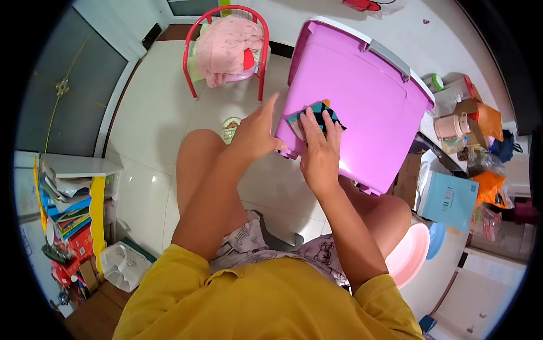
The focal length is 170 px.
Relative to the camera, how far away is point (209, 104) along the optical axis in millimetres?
764

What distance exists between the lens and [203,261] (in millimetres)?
233

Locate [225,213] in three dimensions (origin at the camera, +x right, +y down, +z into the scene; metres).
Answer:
(-0.093, 0.073, 0.280)

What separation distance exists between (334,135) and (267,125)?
123 millimetres

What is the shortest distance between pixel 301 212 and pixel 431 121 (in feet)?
2.74

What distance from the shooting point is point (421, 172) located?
0.64 meters

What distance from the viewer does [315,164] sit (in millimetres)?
287

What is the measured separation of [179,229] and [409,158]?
3.337 feet

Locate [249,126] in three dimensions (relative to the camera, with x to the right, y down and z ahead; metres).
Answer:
(-0.050, -0.072, 0.277)

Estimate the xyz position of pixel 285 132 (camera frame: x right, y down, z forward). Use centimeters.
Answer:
(1.2, -7.5, 34.1)

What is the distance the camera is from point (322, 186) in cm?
29.3

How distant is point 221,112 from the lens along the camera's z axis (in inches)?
30.02

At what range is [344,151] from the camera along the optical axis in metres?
0.34

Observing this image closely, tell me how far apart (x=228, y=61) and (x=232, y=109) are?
0.872 feet

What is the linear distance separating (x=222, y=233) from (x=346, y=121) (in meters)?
0.32

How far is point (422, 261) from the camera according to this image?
0.55m

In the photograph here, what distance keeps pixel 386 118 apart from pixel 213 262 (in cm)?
48.5

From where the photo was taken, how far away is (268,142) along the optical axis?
28.7cm
